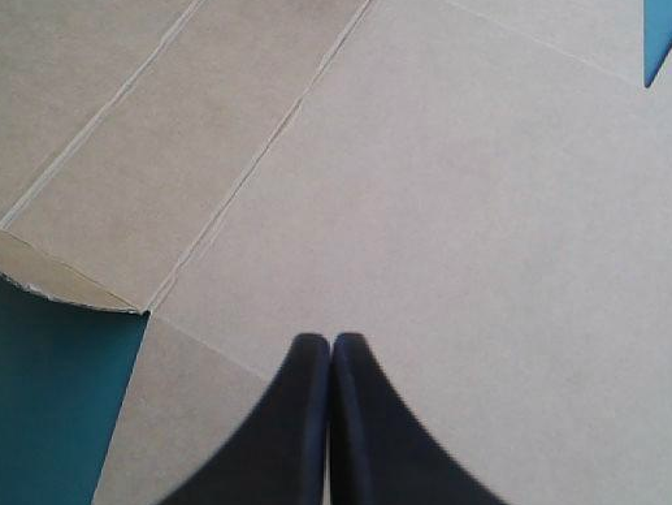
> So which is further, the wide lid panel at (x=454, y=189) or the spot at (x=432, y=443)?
The wide lid panel at (x=454, y=189), I'd say.
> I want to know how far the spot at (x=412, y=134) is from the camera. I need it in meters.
The camera is 0.388m from the spot at (x=412, y=134).
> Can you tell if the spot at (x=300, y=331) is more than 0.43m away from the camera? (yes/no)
No
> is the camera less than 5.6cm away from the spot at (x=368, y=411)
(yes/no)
No
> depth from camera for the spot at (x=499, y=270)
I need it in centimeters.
Depth: 36.2cm.
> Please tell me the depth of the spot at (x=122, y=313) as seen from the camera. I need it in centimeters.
Estimated at 34.2cm.
